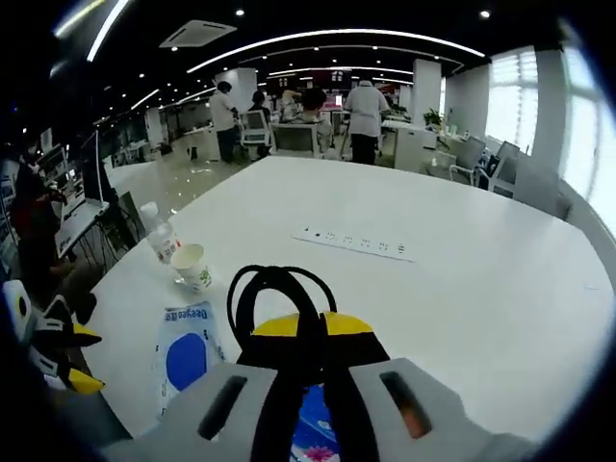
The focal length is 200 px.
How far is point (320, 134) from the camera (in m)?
1.614
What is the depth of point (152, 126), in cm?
385.4
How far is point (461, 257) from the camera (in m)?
0.394
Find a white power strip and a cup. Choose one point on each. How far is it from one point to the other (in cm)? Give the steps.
White power strip: at (388, 249), depth ~ 43.5 cm
Cup: at (187, 259), depth ~ 32.0 cm
Offset in the image plane ~ 40.0 cm
Depth offset = 43.5 - 32.0 = 11.5 cm
Distance = sqrt(offset in the image plane**2 + depth offset**2) = sqrt(40.0**2 + 11.5**2) = 41.6 cm
